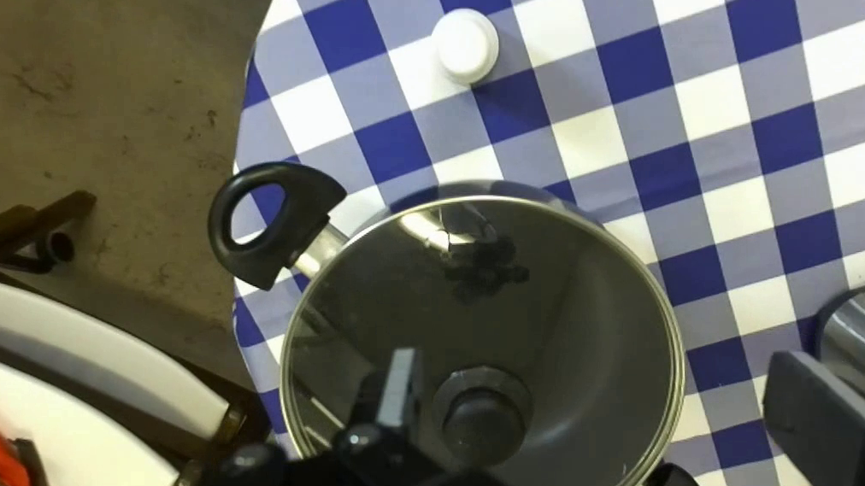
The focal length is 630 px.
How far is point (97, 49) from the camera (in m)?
1.144
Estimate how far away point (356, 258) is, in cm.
37.5
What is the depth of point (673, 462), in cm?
54.8
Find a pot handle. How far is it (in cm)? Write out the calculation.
Location: (254, 259)
Endpoints: (228, 180), (307, 247)
Size in pixels = √((307 - 228)² + (247 - 180)²) = 104 px
Real size ≈ 5.6 cm
Distance = focal length × real size / size in pixels = 630 × 5.6 / 104 = 33.9 cm
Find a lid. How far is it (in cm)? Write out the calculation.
Location: (485, 280)
Endpoints: (298, 306), (682, 375)
Size in pixels = √((682 - 298)² + (375 - 306)²) = 390 px
Real size ≈ 24.1 cm
Distance = focal length × real size / size in pixels = 630 × 24.1 / 390 = 38.9 cm
